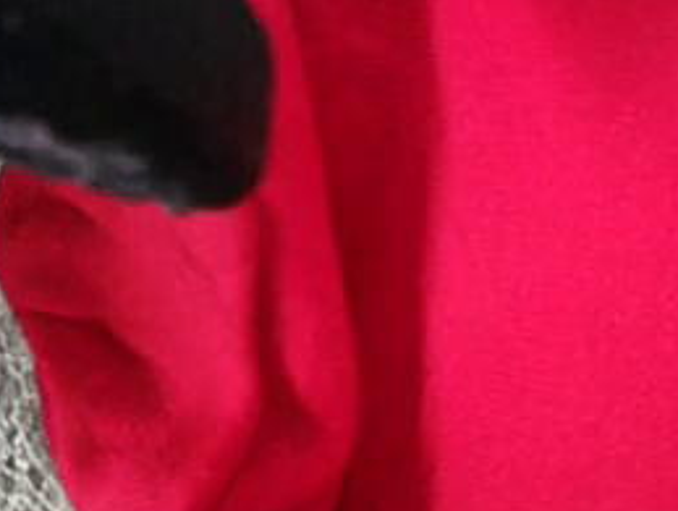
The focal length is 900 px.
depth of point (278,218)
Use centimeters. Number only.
7.8
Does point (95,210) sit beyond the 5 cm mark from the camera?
yes
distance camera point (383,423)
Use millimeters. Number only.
84
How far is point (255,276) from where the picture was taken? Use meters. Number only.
0.076
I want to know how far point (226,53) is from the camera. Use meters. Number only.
0.047
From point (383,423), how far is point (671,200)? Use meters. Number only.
0.034
